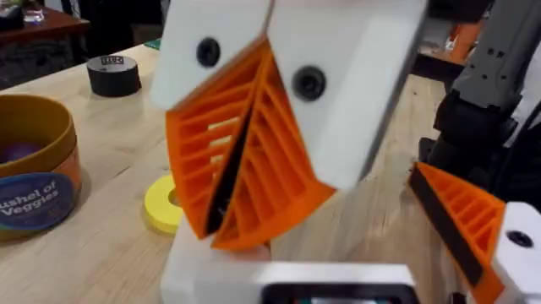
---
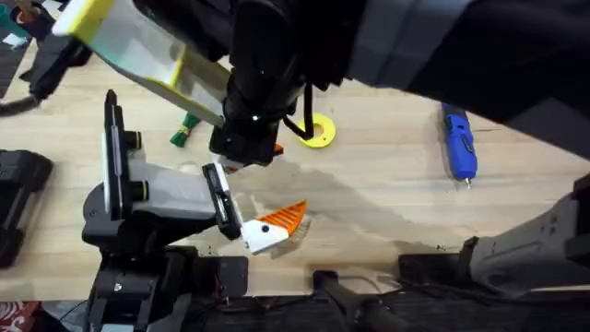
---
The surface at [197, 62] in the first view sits 12.6 cm from the camera.
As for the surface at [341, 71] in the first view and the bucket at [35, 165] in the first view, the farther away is the bucket at [35, 165] in the first view.
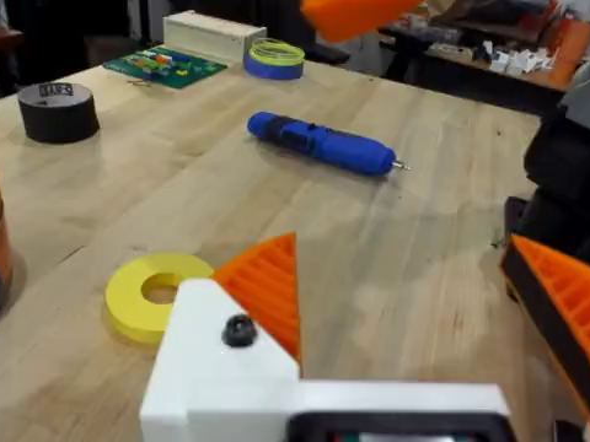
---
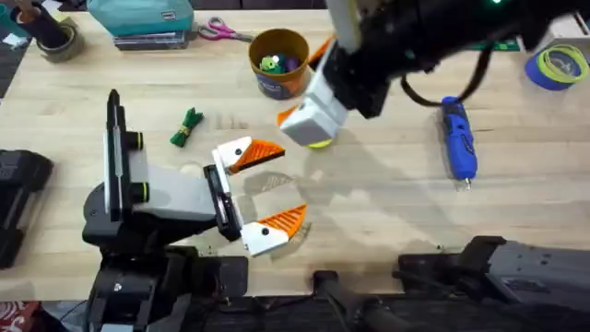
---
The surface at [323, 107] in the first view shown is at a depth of 10.5 cm.
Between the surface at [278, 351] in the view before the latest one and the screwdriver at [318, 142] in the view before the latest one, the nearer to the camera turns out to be the surface at [278, 351] in the view before the latest one.
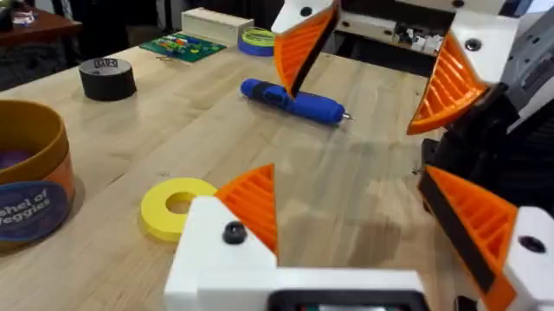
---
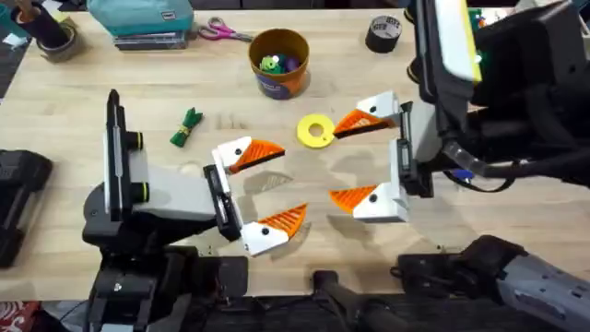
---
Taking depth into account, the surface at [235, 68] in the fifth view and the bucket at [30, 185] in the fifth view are 55.9 cm apart.
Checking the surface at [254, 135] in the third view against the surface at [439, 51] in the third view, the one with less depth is the surface at [254, 135] in the third view.
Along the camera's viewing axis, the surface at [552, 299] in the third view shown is 16.6 cm out.
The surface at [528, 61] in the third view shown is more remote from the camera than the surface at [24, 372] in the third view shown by 142.5 cm.
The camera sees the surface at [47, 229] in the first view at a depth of 32.3 cm.
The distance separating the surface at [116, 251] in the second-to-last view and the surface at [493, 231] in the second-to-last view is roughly 31.8 cm.
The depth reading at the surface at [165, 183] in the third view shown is 51.8 cm.
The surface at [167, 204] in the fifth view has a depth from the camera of 36.5 cm.
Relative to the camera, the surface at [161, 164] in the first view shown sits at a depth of 43.1 cm.
